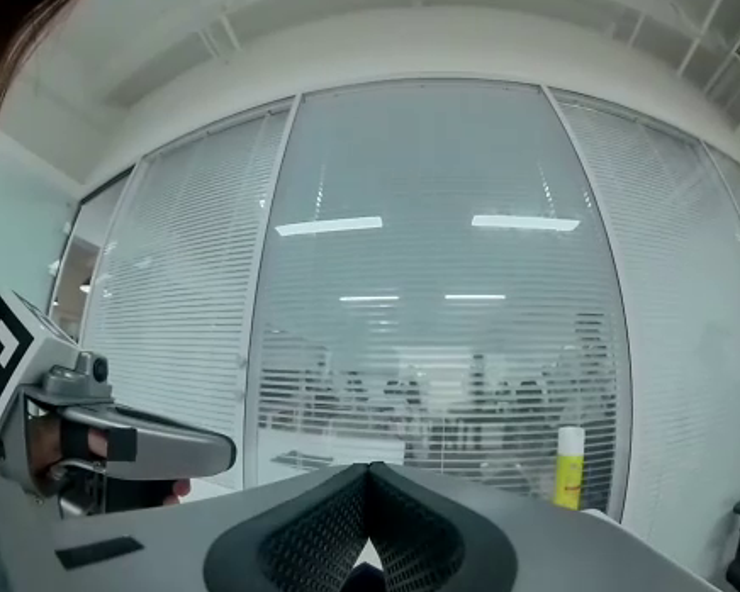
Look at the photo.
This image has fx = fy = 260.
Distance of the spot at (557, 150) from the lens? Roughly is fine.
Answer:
Approx. 0.73 m
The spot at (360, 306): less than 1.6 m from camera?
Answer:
Yep
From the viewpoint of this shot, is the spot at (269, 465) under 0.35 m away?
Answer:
Nope
